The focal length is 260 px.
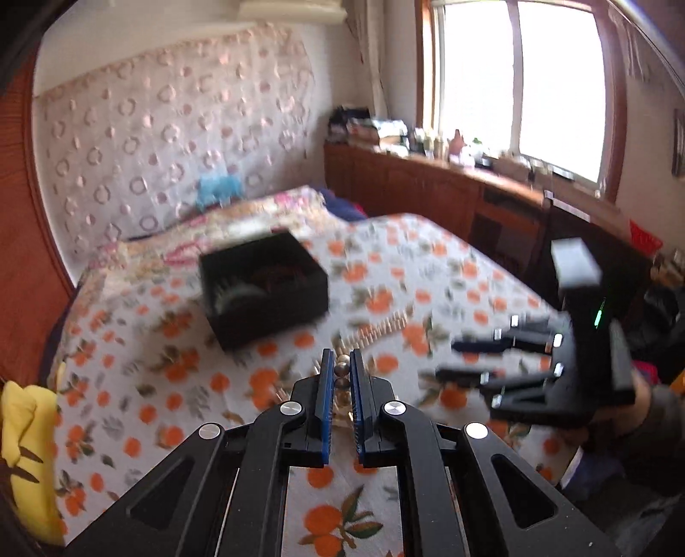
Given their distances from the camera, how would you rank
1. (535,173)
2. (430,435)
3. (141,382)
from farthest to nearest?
(535,173), (141,382), (430,435)

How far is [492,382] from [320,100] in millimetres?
2420

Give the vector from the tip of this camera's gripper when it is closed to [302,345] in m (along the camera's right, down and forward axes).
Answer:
(-0.040, 0.020, 0.136)

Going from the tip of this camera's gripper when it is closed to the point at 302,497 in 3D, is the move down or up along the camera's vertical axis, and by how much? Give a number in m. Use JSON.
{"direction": "down", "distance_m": 0.117}

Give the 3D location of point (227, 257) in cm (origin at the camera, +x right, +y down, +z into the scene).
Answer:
(-15.0, -4.4, 31.9)

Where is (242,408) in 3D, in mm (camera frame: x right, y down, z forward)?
(-89, 104, 206)

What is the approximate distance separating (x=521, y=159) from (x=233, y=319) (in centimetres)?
174.3

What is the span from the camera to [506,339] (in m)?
0.21

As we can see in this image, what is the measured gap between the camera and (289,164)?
6.657ft

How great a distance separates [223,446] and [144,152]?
2158 millimetres

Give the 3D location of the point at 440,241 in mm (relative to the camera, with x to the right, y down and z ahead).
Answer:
(177, -91, 448)

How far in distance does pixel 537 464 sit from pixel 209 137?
2290 mm

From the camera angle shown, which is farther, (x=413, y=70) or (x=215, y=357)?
(x=413, y=70)

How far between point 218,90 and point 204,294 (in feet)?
6.71

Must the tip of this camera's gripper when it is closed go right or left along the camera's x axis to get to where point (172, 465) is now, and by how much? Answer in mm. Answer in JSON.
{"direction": "left", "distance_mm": 45}

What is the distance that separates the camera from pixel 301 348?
0.26m

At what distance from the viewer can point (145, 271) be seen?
3.013ft

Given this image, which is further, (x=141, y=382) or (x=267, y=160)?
(x=267, y=160)

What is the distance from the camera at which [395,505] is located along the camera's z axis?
0.471 feet

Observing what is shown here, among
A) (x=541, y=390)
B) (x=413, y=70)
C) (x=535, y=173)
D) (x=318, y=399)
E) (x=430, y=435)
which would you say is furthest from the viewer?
(x=413, y=70)

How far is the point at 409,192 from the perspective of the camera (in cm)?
155.4

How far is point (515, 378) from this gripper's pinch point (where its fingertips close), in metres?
0.14

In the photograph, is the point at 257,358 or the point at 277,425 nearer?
the point at 277,425

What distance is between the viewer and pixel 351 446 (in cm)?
18.4

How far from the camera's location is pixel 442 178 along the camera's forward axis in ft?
4.30

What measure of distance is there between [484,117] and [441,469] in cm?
202.8

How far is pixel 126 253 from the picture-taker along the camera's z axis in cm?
99.7
